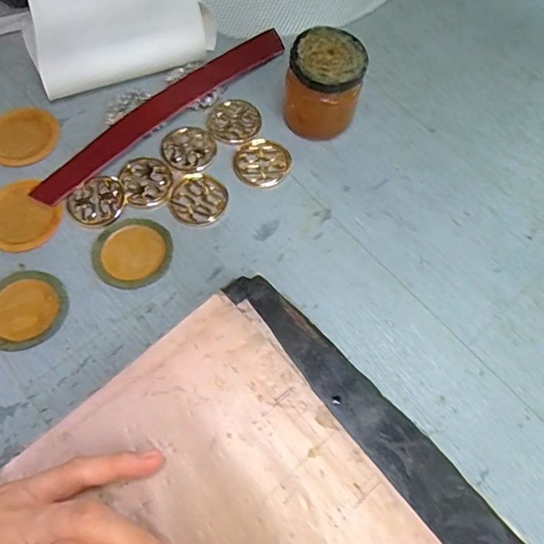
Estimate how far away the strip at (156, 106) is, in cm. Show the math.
Opposite edges: (31, 197), (278, 33)
Real size: about 25.1 cm
Size in the image = sqrt((278 - 31)^2 + (197 - 33)^2) = 296 px
Focal length: about 480 px
Distance = focal length * real size / size in the image = 480 * 25.1 / 296 = 40.7 cm
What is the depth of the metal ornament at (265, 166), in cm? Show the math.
Opposite edges: (232, 163), (291, 163)
Real size: about 4.9 cm
Size in the image = 291 - 232 = 59 px
Distance = focal length * real size / size in the image = 480 * 4.9 / 59 = 39.9 cm
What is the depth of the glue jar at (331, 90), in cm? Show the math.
Opposite edges: (326, 26), (326, 140)
Real size: about 9.3 cm
Size in the image = 140 - 26 = 114 px
Distance = focal length * real size / size in the image = 480 * 9.3 / 114 = 39.2 cm
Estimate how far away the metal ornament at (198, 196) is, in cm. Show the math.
Opposite edges: (167, 200), (228, 200)
Real size: about 4.8 cm
Size in the image = 228 - 167 = 61 px
Distance = focal length * real size / size in the image = 480 * 4.8 / 61 = 37.8 cm
